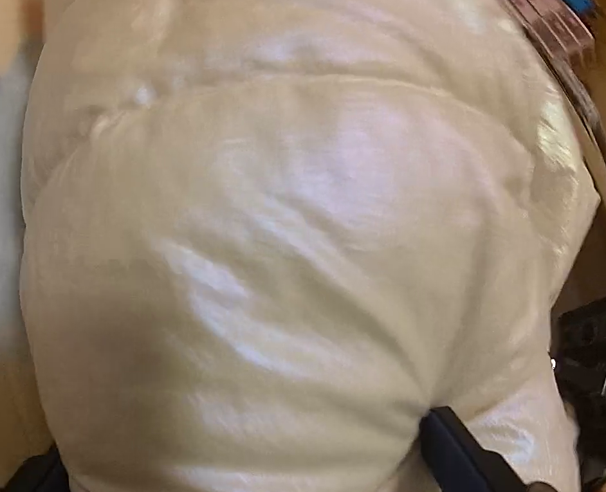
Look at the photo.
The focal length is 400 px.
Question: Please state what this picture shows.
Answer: The picture shows a close view of a puffy, shiny, cream-coloured padded item, with black gripper parts at the lower edge.

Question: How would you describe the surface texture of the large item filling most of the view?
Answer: It is smooth and shiny, with soft creases and a curved seam across its puffy surface.

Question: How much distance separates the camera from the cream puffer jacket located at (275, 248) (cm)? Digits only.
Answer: 7.0

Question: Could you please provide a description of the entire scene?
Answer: A large, puffy, cream-coloured item with a pearly sheen fills most of the view, and black gripper fingers are visible along the bottom edge. Portions of a brownish surface appear around it, with a reddish-brown object at the upper right and a dark object at the right edge.

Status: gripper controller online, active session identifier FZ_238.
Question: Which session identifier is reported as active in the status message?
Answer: FZ_238

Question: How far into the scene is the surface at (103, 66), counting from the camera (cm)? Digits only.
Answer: 8.0

